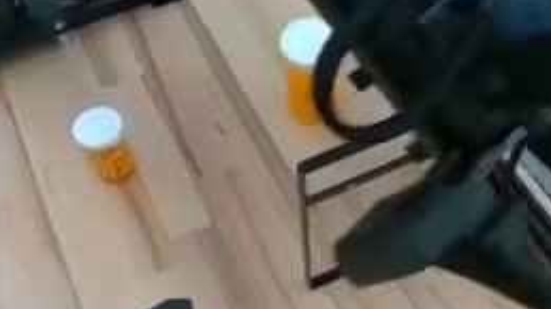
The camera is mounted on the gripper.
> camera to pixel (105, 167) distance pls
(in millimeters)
659 mm.
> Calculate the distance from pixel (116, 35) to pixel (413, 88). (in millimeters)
576 mm.
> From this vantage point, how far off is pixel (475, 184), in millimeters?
263 mm.
